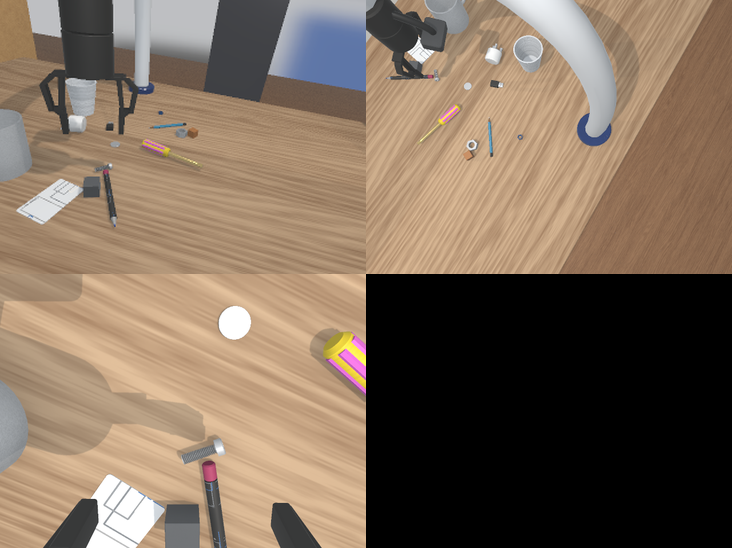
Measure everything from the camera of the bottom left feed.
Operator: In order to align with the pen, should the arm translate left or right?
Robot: right
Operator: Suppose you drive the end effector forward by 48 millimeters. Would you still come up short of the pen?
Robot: yes
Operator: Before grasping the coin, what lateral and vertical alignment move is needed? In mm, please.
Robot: right 32 millimeters, up 91 millimeters
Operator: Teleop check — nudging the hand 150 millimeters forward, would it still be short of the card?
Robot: no
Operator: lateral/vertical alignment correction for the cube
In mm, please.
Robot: left 2 millimeters, down 49 millimeters
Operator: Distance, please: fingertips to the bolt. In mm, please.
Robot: 75 millimeters
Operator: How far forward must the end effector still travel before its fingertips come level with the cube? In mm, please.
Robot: 59 millimeters
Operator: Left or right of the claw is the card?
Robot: left
